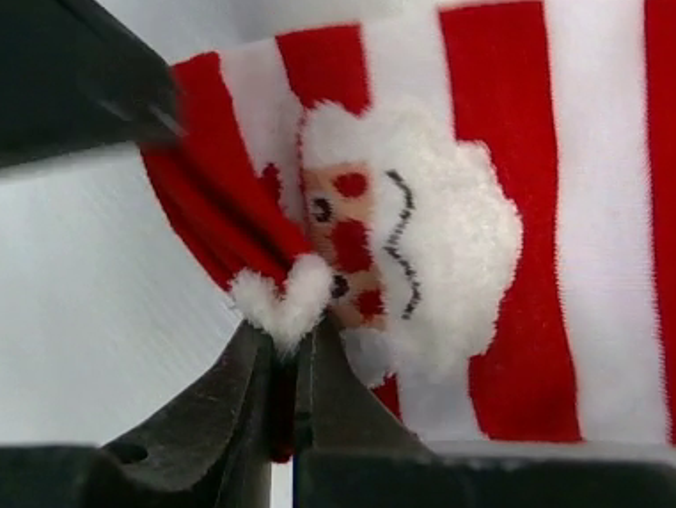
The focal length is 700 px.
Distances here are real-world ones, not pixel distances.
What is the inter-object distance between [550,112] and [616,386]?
48 mm

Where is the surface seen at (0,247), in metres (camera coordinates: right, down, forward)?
(-0.099, -0.002, 0.201)

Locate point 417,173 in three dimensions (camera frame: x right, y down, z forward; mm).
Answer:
(15, -15, 131)

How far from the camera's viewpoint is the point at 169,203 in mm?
142

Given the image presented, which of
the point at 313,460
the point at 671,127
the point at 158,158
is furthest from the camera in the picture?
the point at 158,158

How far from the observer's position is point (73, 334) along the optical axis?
0.192 m

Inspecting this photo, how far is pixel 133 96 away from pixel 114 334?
0.098 m

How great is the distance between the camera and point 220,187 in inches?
5.23

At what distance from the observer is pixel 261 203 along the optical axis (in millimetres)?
135

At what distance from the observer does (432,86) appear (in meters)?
0.129

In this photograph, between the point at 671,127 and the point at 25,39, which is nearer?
the point at 25,39

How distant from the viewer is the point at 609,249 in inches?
4.63

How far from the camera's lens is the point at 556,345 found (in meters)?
0.123

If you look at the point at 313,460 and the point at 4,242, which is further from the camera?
the point at 4,242

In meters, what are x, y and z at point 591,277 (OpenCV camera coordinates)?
(0.043, 0.004, 0.119)

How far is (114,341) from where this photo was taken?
7.30 inches

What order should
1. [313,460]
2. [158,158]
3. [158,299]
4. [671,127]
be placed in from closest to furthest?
[313,460], [671,127], [158,158], [158,299]

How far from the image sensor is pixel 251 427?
8.6 centimetres

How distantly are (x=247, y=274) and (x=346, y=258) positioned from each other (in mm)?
20

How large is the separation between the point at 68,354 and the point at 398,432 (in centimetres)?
14.0

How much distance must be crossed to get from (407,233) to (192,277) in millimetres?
62

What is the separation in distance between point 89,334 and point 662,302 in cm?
14.2

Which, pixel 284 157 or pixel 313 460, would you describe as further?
pixel 284 157
